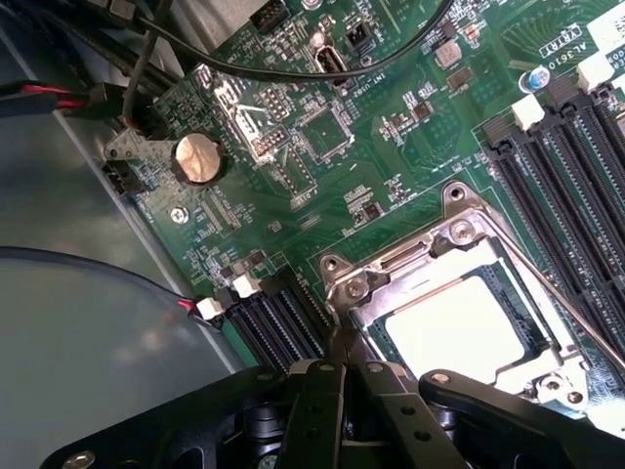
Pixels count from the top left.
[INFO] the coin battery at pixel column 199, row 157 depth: 157 mm
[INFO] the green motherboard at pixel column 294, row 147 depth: 153 mm
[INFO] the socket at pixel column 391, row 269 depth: 150 mm
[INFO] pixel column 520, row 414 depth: 83 mm
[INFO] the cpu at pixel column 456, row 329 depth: 148 mm
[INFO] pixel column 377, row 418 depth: 87 mm
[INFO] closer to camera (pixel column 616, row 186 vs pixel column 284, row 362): pixel column 616, row 186
